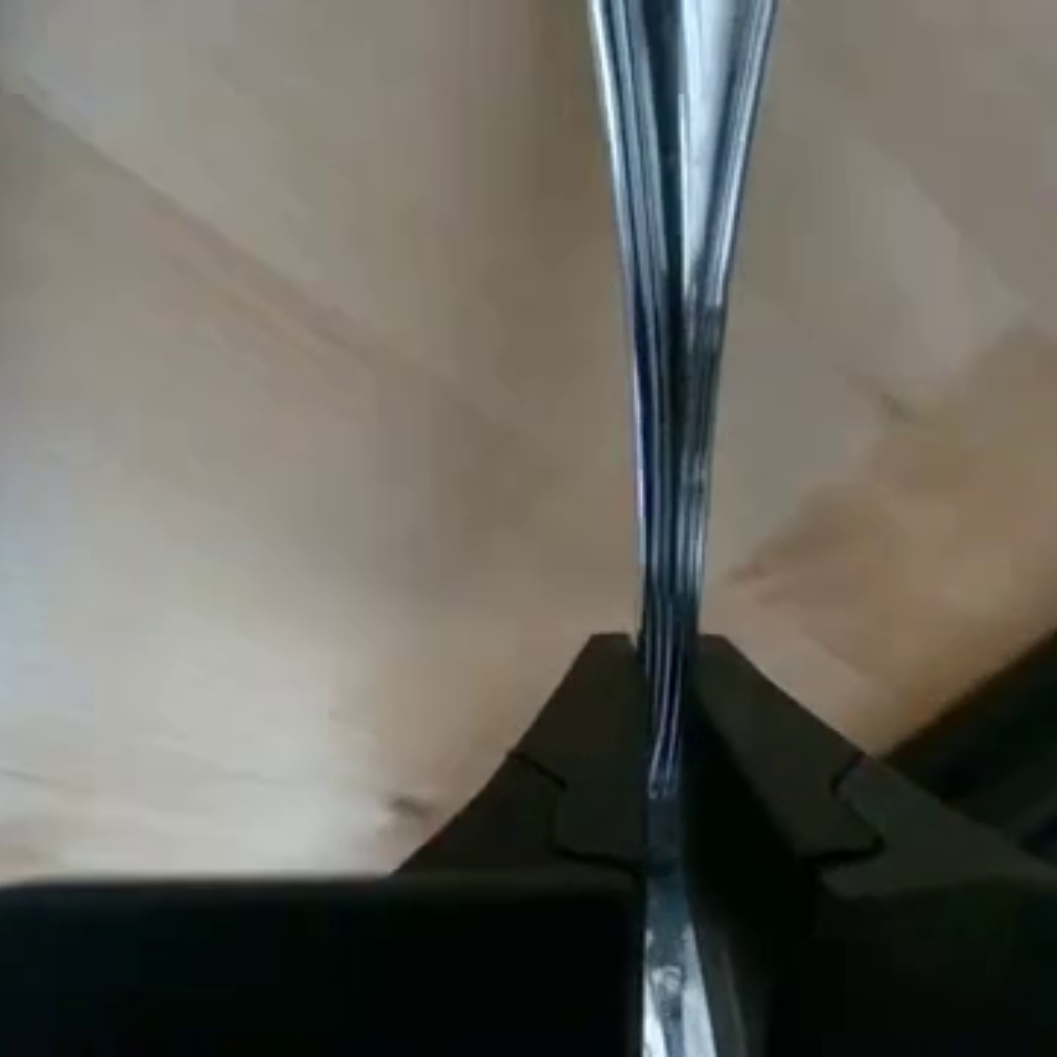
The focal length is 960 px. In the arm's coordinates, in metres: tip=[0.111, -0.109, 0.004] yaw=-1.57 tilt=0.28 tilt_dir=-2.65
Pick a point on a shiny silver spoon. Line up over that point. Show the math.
Shiny silver spoon: pixel (712, 98)
Spot straight below the gripper: (617, 577)
Gap right in the image ≈ 0.006 m
Gap up in the image ≈ 0.060 m
Image right, in the arm's axes = (cos(yaw), sin(yaw)) = (cos(-1.57), sin(-1.57)) = (0.001, -1.000)
Image up, in the arm's axes = (-sin(yaw), cos(yaw)) = (1.000, 0.001)
Move = gap right × image right + gap up × image up = 0.006 × (0.001, -1.000) + 0.060 × (1.000, 0.001) = (0.060, -0.006) m
New position = tip + move = (0.111, -0.109) + (0.060, -0.006) = (0.171, -0.115) m
Distance to move = √(0.060² + (-0.006)²) = 0.060 m
Lined up before the move (within 0.02 m)? 0.060 ≥ 0.02, so no
